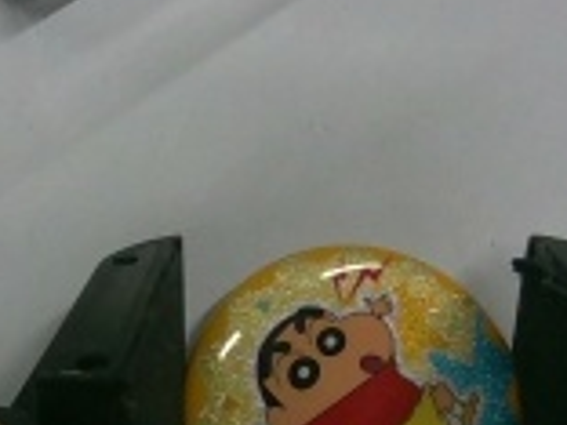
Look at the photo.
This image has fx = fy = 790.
From the point at <227, 208>, how far is the round badge at <354, 419>? Roughly is fine.
39 mm
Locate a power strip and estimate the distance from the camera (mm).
I can't tell, because I don't see any power strip.
Checking: how far is the point at <456, 110> from my camera right now? Roughly is fine.
130 mm
